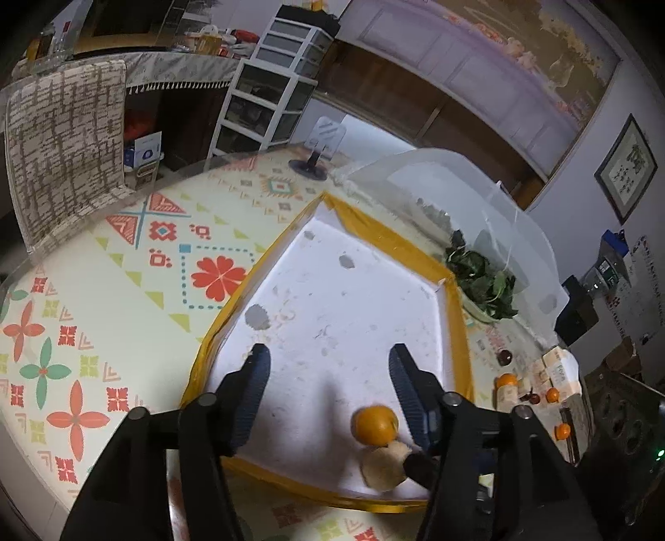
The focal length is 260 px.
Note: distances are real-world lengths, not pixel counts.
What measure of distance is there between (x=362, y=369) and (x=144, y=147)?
138.5 cm

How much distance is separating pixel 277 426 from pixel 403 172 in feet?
1.694

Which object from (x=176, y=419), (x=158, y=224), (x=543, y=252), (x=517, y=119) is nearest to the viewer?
(x=176, y=419)

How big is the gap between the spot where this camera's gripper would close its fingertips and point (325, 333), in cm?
10.0

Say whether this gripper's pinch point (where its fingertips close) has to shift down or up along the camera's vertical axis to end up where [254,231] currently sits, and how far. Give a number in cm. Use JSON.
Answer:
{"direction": "up", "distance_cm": 9.3}

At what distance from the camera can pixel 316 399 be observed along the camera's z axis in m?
0.183

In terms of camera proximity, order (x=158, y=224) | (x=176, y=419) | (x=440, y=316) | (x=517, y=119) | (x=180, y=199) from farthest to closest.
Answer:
(x=517, y=119)
(x=440, y=316)
(x=180, y=199)
(x=158, y=224)
(x=176, y=419)

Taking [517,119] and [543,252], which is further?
[517,119]

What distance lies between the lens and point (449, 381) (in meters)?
0.247

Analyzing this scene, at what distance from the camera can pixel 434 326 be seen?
316mm

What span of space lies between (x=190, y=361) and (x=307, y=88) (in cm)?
150.5

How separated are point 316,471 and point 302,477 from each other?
11mm

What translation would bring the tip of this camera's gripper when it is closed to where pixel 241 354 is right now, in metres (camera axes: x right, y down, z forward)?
(-0.067, 0.019, 0.049)

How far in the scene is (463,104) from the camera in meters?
0.988

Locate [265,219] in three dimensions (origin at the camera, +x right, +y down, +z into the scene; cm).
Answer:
(-8.1, -7.9, 30.6)

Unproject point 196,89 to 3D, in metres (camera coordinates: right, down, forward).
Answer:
(-0.765, -1.101, 1.000)

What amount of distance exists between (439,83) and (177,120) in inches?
61.03

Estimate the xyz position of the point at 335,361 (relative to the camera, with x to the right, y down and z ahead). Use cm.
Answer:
(0.4, 6.8, 21.4)

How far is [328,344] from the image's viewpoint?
0.223 meters

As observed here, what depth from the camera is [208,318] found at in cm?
18.8

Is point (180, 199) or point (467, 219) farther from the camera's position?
point (467, 219)

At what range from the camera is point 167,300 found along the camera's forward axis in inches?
7.00

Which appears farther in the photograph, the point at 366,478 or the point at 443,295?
the point at 443,295

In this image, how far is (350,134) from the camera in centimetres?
84.9

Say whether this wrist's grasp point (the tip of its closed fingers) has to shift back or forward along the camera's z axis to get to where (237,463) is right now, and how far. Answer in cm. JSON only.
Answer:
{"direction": "back", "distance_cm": 2.3}

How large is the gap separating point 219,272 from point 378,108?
1.560 m

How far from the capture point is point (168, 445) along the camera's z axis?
0.062 meters
